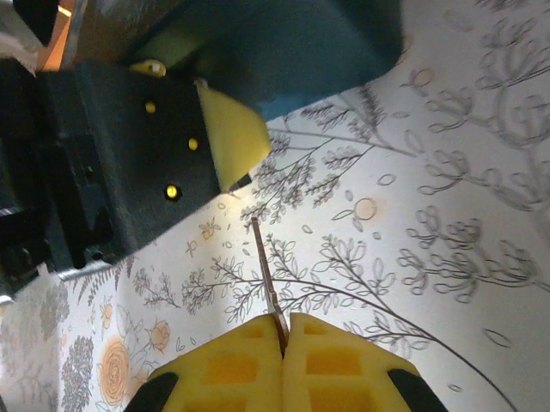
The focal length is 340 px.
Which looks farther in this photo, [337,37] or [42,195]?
[337,37]

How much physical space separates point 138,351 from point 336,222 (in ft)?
0.52

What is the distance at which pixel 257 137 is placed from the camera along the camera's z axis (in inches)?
5.23

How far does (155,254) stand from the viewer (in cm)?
22.3

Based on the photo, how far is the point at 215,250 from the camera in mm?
184

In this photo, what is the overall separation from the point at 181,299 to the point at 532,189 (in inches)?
6.77

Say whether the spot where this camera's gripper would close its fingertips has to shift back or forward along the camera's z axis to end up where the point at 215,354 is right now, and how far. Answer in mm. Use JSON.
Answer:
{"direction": "back", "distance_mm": 23}

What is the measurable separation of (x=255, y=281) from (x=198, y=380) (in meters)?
0.10

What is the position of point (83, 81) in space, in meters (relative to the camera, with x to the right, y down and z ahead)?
(-0.055, -0.035, 0.094)

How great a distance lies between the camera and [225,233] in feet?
0.59

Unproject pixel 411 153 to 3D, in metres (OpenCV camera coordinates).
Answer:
(0.050, -0.020, 0.124)

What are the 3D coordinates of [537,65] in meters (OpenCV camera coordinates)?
(0.081, -0.044, 0.104)

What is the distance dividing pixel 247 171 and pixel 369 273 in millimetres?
59

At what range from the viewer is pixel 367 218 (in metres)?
0.13

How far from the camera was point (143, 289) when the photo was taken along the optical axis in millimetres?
221

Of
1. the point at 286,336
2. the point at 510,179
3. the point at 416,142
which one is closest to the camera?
the point at 286,336

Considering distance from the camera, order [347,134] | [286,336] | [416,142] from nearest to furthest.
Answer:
[286,336] → [416,142] → [347,134]

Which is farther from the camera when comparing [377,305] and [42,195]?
[377,305]

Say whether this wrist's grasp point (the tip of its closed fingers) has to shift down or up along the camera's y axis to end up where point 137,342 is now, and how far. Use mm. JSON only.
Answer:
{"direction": "down", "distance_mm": 52}

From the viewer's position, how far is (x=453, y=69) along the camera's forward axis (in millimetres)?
121

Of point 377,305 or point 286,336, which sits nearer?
point 286,336

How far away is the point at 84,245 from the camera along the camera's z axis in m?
0.10

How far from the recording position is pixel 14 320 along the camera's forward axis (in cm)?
38.7

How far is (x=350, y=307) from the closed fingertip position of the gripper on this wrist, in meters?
0.04

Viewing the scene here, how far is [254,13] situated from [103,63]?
4.7cm

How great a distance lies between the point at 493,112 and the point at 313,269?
8.6cm

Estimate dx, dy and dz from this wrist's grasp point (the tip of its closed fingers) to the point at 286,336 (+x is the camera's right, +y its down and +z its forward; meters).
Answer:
(0.001, -0.006, -0.016)
